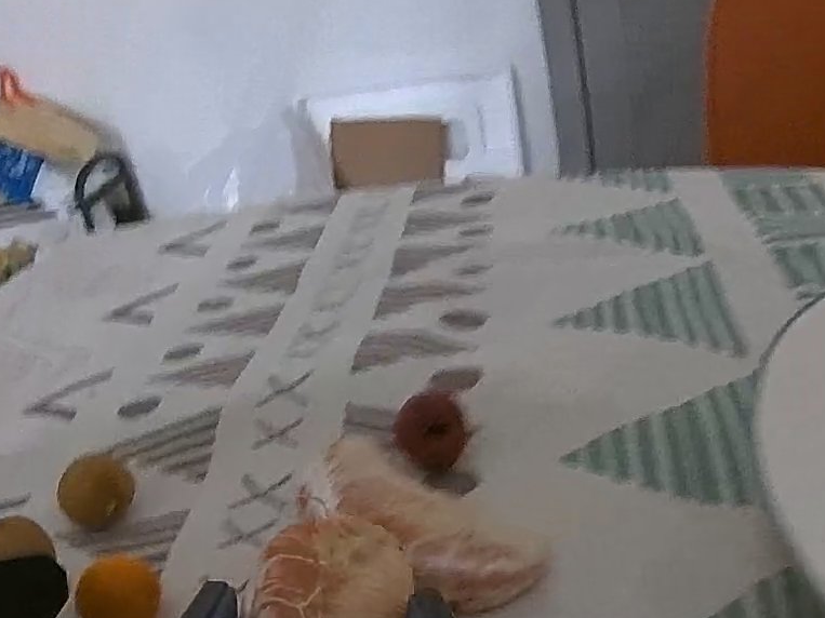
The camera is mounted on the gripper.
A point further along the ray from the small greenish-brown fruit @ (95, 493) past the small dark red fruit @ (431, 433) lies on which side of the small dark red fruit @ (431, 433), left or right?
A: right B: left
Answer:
A
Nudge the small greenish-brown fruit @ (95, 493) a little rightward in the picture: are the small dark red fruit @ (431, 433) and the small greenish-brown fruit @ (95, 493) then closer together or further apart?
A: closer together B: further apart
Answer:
A
